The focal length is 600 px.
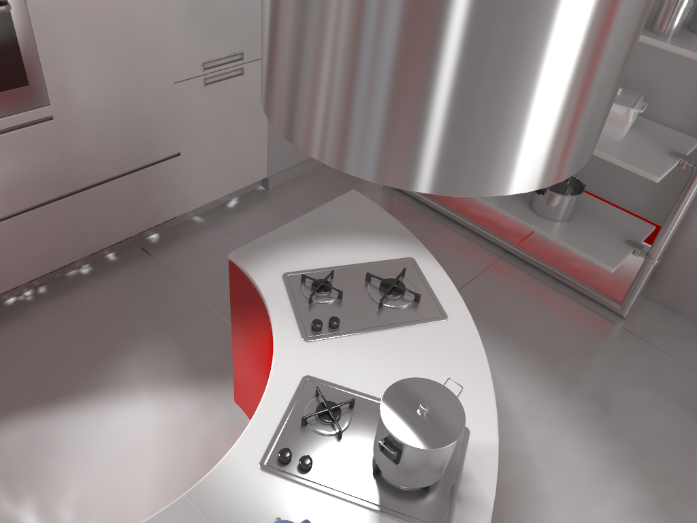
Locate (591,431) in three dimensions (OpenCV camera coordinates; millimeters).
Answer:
(1063, 744, 2644)

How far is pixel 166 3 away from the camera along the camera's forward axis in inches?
106

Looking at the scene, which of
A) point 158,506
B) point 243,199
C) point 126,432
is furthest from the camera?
point 243,199

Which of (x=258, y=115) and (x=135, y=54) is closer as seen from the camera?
(x=135, y=54)

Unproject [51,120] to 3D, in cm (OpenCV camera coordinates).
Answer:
(-126, -60, 257)

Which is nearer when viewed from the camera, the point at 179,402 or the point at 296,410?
the point at 296,410

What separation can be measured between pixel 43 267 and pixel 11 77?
0.94m

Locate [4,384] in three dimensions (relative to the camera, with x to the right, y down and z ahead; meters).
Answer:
(-1.45, 0.52, 2.54)

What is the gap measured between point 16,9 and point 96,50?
351 mm

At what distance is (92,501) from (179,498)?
1093 millimetres

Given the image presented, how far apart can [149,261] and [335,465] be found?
6.97 ft

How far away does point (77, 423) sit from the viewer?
2.43m

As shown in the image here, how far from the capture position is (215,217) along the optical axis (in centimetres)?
356

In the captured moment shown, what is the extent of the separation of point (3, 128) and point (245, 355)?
4.48 ft

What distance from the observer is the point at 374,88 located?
2.80 ft

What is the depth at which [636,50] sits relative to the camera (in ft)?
9.63

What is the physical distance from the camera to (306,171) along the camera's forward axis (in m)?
4.02

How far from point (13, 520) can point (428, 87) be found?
7.05 ft

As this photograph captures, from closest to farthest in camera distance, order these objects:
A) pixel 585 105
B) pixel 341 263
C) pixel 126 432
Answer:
1. pixel 585 105
2. pixel 341 263
3. pixel 126 432

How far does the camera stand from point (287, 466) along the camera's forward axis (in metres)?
1.40

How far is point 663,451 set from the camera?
8.53 ft

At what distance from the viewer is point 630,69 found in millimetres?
2989

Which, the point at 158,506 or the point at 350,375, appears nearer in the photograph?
the point at 350,375
